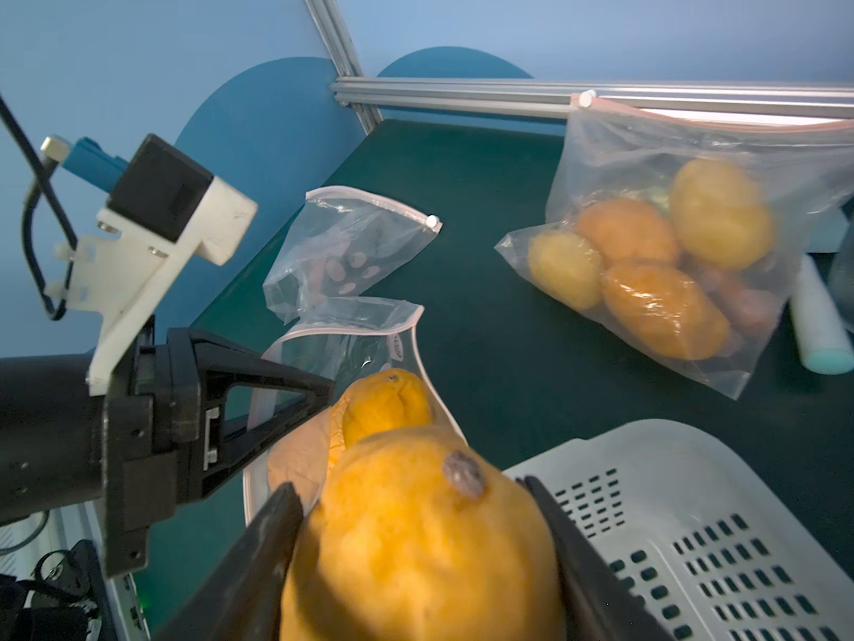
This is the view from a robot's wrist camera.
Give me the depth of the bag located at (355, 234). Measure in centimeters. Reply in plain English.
49.8 centimeters from the camera.
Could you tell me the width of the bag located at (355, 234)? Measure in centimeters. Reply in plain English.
22.0 centimeters
